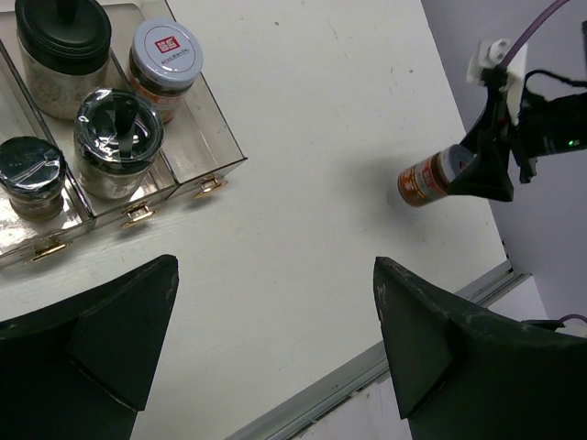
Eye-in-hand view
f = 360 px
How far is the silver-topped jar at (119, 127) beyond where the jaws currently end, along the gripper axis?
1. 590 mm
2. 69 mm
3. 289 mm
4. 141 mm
4
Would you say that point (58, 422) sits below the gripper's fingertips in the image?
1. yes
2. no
1
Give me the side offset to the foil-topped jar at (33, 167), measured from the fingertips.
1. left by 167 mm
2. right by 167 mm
1
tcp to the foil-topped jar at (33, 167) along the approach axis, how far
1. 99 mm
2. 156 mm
1
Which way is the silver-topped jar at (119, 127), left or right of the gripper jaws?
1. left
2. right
1
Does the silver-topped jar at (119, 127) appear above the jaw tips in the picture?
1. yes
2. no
1
